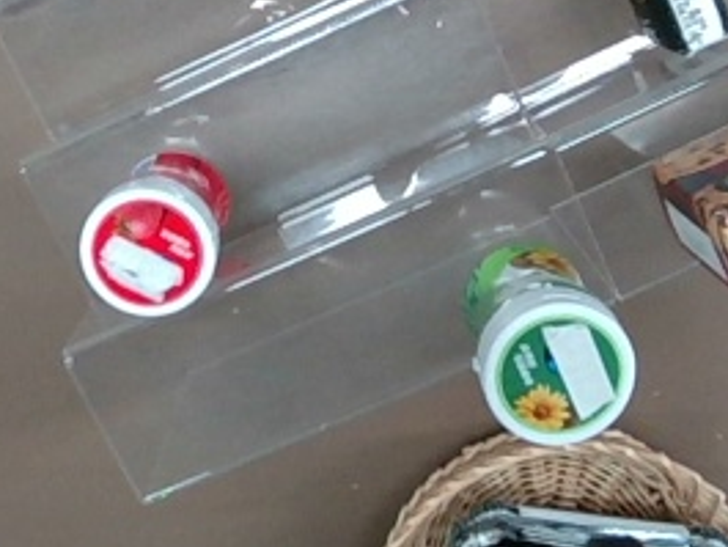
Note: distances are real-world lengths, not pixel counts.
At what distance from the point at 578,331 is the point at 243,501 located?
33.3 centimetres

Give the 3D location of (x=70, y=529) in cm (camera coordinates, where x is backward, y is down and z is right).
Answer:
(-64.6, 14.7, -17.0)

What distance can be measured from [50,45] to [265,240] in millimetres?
150

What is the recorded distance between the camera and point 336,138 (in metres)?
0.570

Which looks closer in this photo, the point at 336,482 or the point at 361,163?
the point at 361,163

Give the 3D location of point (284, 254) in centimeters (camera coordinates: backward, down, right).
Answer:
(-53.4, -1.0, -3.9)

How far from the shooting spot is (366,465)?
2.083 feet

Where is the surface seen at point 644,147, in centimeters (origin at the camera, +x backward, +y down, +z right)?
(-56.0, -6.5, 14.5)

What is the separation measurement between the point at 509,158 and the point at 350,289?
104mm

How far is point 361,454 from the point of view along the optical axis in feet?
2.075

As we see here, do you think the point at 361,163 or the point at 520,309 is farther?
the point at 361,163

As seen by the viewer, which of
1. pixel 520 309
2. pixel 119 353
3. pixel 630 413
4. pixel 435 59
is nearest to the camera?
pixel 520 309

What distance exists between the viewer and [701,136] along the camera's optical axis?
55.0 cm

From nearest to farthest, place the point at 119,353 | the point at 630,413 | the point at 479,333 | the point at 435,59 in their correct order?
the point at 479,333 → the point at 119,353 → the point at 435,59 → the point at 630,413

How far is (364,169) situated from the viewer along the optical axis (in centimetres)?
57.5

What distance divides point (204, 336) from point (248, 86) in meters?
0.132

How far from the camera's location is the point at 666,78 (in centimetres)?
54.8

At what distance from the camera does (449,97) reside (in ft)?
1.854

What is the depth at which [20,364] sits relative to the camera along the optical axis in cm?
61.4

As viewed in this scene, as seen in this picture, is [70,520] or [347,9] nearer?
[347,9]

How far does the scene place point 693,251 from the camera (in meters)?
0.451

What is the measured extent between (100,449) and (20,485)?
0.051 meters

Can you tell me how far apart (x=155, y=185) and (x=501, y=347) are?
143 millimetres
